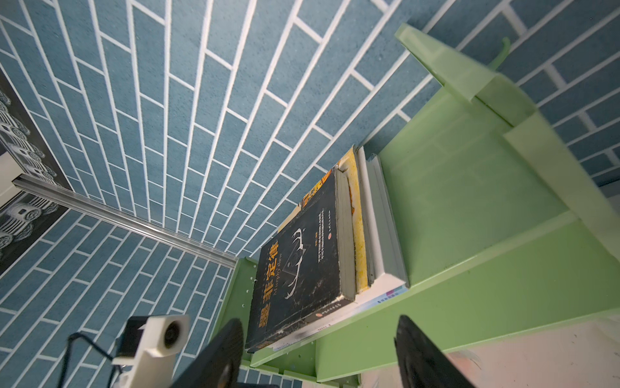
- Tool tip moves 200 mm along its heading. Still short of the yellow-edged book at pixel (357, 235) afterwards?
- No.
- Going 200 mm along the direction the fingers point: short of the black paperback at pixel (302, 269) still?
- No.
- How far do I shift left or right to line up with the black paperback at pixel (302, 269)? No need to be exact.
- Something like 13 mm left.
